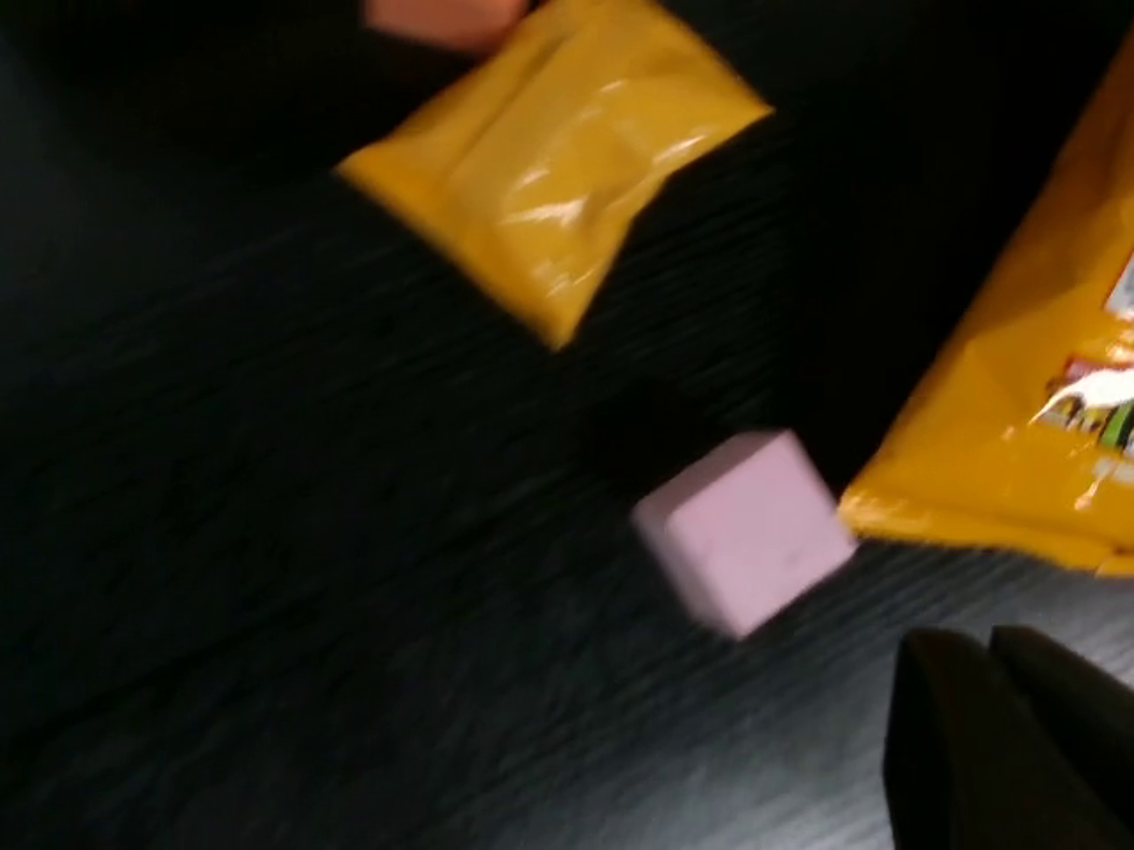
Measure the width of the pink cube at [745, 528] from the image. In centimeters, please. Digits only.
Answer:
4.9
What is the depth value of the pink cube at [745, 528], in centimeters? Digits only.
Answer:
26.0
How much distance separates the camera from the orange bag at [1028, 408], in centimeters? Digits only.
Answer:
27.2
